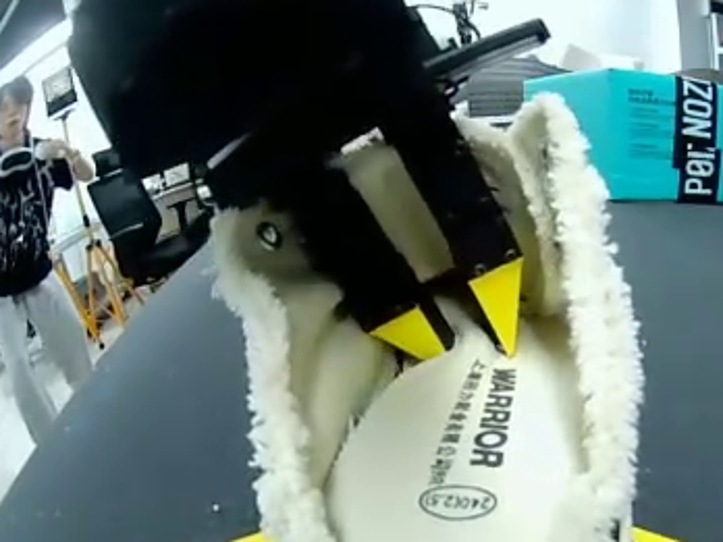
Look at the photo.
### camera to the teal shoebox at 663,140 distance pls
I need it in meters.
0.364 meters

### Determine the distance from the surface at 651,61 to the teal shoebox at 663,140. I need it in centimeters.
336.4 centimeters

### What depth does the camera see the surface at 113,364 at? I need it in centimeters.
26.4 centimeters

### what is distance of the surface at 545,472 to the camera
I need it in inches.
3.0 inches

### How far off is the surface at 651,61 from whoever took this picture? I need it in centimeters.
264.4 centimeters

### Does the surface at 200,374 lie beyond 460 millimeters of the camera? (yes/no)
no

